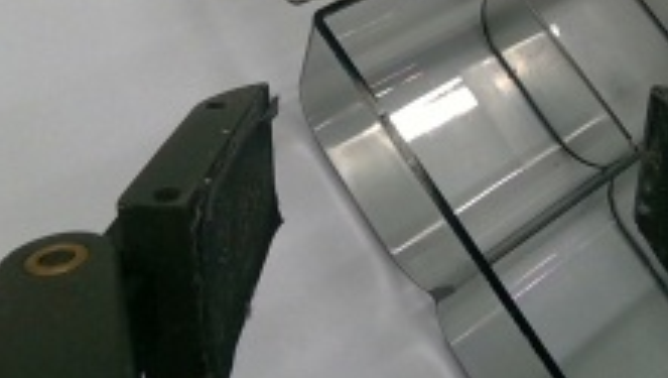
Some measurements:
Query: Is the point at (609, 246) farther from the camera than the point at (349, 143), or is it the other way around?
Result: The point at (609, 246).
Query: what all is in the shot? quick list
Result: clear plastic container, black gripper fingers, pale surface
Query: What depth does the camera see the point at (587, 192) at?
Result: 16 centimetres.
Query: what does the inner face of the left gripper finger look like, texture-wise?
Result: rough, dark, with ragged edges
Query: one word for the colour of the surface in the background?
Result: white
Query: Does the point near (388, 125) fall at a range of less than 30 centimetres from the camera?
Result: Yes.
